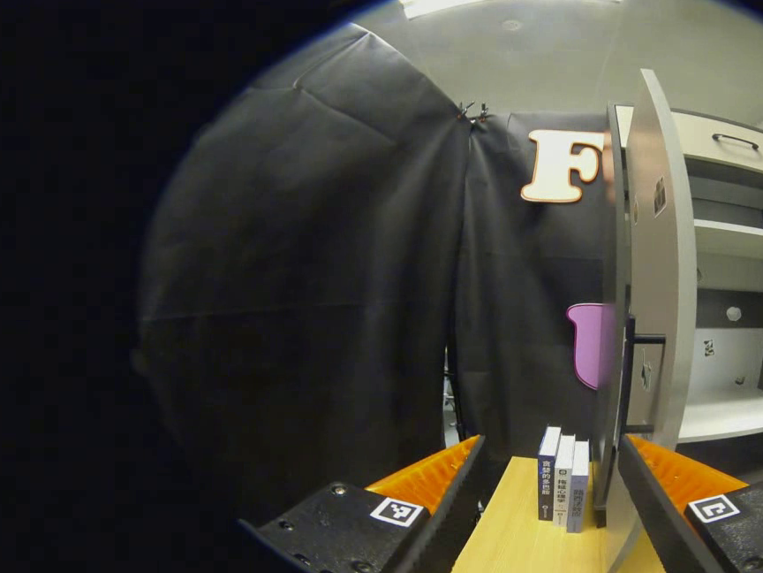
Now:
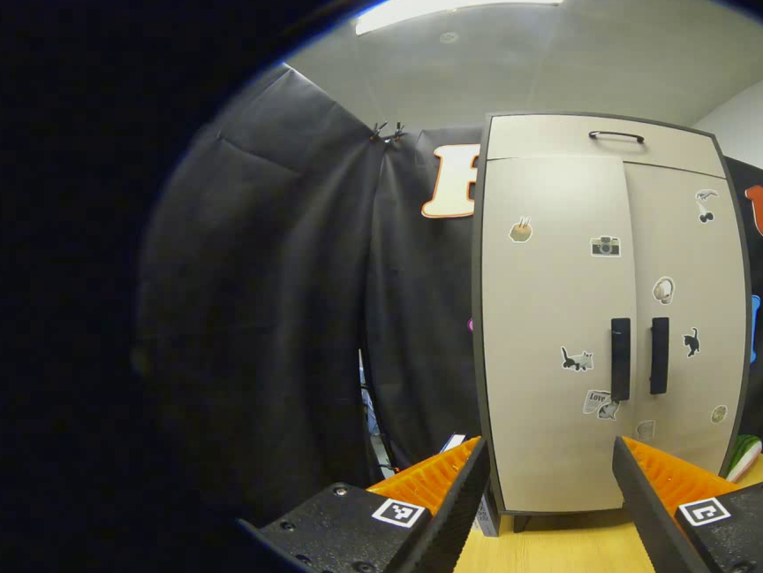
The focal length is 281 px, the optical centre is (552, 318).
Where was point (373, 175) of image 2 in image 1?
[463, 153]
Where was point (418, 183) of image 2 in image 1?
[512, 165]
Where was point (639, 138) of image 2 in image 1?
[754, 145]
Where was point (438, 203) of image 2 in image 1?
[538, 187]
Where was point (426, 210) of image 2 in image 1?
[525, 193]
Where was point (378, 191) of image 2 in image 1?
[469, 170]
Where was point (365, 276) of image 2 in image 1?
[457, 257]
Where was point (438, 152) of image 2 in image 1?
[533, 136]
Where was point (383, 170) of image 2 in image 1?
[471, 150]
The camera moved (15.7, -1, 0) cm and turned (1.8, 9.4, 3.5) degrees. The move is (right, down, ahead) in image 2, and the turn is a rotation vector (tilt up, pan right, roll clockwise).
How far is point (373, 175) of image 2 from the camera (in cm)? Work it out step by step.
Same point in image 1: (463, 153)
Lens distortion: too large to triangulate
Depth by eye ~ 67.0 cm
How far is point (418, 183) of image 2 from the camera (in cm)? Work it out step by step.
Same point in image 1: (512, 165)
Lens distortion: too large to triangulate
Depth by eye ~ 74.2 cm
